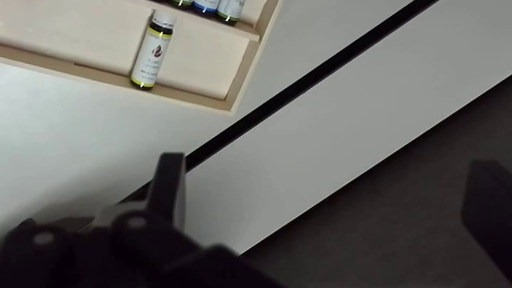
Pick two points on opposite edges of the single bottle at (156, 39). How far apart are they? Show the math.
Physical size ≈ 8.2 cm
Edge pixels: (139, 89), (166, 12)
Size in pixels = √((166 − 139)² + (89 − 12)²) = 82 px
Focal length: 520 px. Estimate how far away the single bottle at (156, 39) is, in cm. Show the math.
Depth = focal length × physical size ÷ size in pixels = 520 × 8.2 ÷ 82 = 52.0 cm
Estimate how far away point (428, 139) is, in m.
0.671
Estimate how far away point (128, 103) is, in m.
0.537
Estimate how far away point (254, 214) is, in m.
0.649
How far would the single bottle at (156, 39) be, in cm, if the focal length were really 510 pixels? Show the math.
Depth = focal length × physical size ÷ size in pixels = 510 × 8.2 ÷ 82 = 51.0 cm
